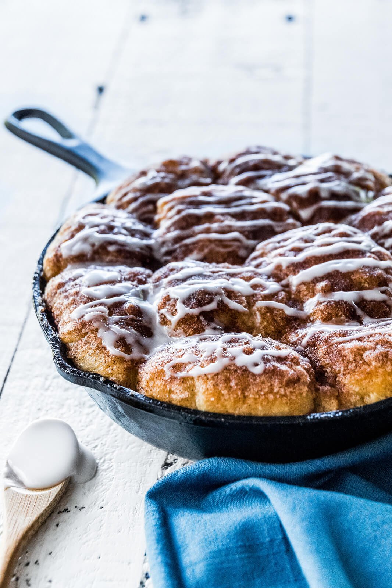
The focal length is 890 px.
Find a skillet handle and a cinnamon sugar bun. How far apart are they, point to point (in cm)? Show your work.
Skillet handle: at (64, 145), depth ≈ 61.6 cm
Cinnamon sugar bun: at (231, 375), depth ≈ 41.7 cm
Gap across the image ≈ 17.7 cm
Depth gap = 61.6 − 41.7 = 19.9 cm
Straight-line distance = √(gap across the image² + depth gap²) = √(17.7² + 19.9²) = 26.6 cm
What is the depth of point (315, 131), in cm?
81.8
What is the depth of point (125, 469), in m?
0.470
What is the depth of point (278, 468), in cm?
43.1
